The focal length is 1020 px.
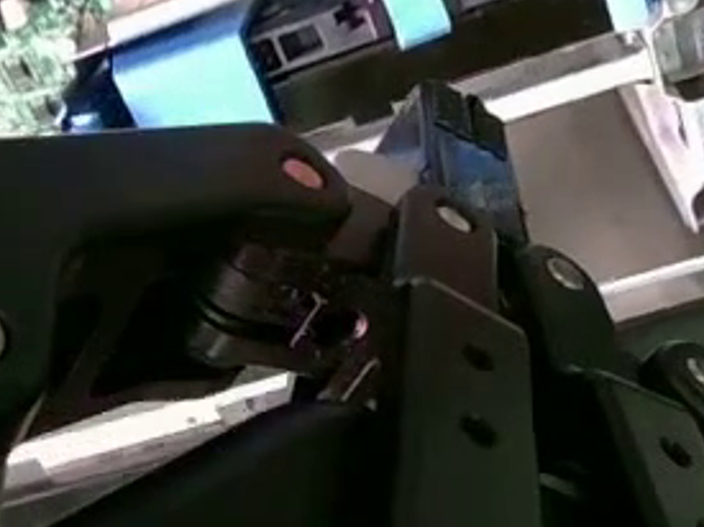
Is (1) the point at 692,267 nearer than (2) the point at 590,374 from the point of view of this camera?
No

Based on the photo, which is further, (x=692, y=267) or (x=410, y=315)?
(x=692, y=267)

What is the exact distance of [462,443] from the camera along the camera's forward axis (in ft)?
0.272

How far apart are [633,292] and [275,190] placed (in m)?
0.114

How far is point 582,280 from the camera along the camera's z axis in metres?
0.132

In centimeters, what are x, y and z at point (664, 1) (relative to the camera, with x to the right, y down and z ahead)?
(5.6, -4.7, 18.0)

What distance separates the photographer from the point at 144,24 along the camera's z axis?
0.198 m

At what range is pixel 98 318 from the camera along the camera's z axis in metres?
0.100

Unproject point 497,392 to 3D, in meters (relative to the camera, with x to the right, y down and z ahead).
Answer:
(0.013, 0.012, 0.091)

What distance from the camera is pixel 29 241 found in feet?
0.275

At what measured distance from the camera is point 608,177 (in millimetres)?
271

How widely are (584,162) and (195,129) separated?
0.635 feet

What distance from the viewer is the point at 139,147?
0.103 metres

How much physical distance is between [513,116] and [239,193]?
0.341 ft

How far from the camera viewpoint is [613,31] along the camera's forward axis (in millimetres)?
189

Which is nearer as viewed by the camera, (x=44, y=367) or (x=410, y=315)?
(x=44, y=367)

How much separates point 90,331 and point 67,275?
0.044 ft

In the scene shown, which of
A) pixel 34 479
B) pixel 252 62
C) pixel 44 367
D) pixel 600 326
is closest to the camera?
pixel 44 367

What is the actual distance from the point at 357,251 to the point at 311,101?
8.8 centimetres

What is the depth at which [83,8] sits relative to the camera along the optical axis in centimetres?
32.9

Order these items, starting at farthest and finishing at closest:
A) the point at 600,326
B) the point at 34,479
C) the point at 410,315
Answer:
the point at 34,479
the point at 600,326
the point at 410,315

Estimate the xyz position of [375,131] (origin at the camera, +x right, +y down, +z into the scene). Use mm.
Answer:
(5, -26, 200)
